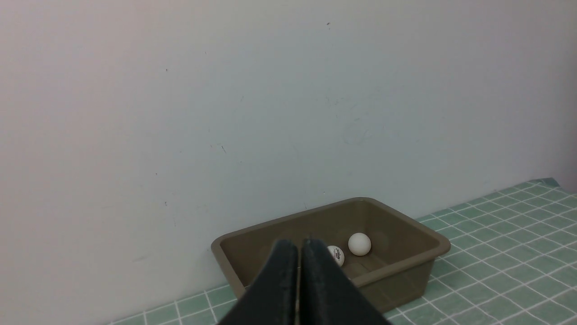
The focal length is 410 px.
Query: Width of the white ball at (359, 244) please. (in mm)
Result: 39 millimeters
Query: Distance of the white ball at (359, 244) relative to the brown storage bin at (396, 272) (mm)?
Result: 184 millimeters
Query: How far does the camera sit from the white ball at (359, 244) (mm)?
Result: 715 millimeters
